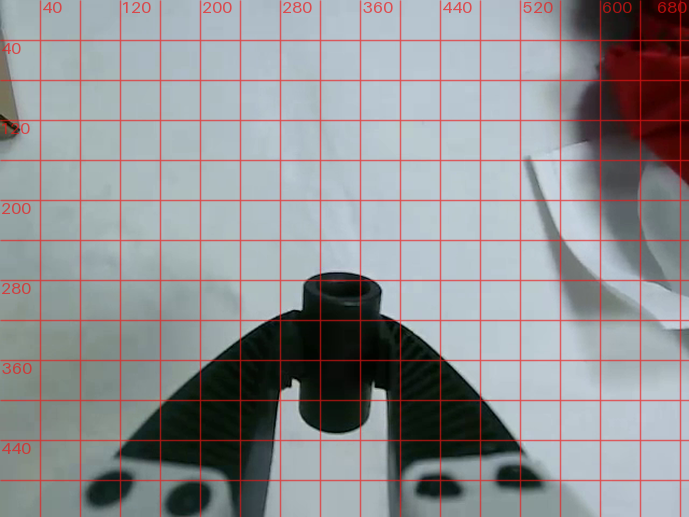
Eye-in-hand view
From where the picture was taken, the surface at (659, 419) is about 23.8 centimeters away.
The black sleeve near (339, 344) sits 12.8 centimeters from the camera.
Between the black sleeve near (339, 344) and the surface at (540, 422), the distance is 15.3 centimeters.
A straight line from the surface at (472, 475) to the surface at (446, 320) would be 16.9 centimeters long.
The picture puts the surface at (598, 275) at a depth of 24.4 centimeters.
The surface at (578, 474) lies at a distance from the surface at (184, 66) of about 29.0 centimeters.
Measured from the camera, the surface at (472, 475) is 7.7 centimeters away.
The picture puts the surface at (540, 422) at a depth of 23.5 centimeters.
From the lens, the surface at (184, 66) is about 26.6 centimeters away.
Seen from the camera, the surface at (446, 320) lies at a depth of 24.4 centimeters.
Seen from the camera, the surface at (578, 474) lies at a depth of 23.1 centimeters.
